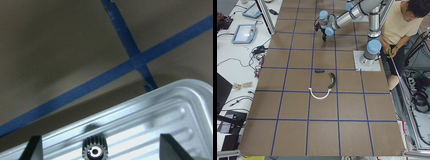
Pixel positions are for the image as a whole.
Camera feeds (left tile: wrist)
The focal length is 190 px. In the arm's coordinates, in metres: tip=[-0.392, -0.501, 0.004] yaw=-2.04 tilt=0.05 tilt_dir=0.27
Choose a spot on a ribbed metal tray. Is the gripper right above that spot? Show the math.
Ribbed metal tray: pixel (177, 107)
Spot straight below the gripper: (100, 140)
Offset right in the image ≈ 0.066 m
Offset up in the image ≈ 0.026 m
Image right, in the arm's axes = (cos(yaw), sin(yaw)) = (cos(-2.04), sin(-2.04)) = (-0.452, -0.892)
Image up, in the arm's axes = (-sin(yaw), cos(yaw)) = (0.892, -0.452)
Move = offset right × image right + offset up × image up = 0.066 × (-0.452, -0.892) + 0.026 × (0.892, -0.452) = (-0.007, -0.071) m
Target = tip + move = (-0.392, -0.501) + (-0.007, -0.071) = (-0.399, -0.572) m
Distance to move = √((-0.007)² + (-0.071)²) = 0.071 m
Lined up (within 0.02 m)? 0.071 ≥ 0.02, so no
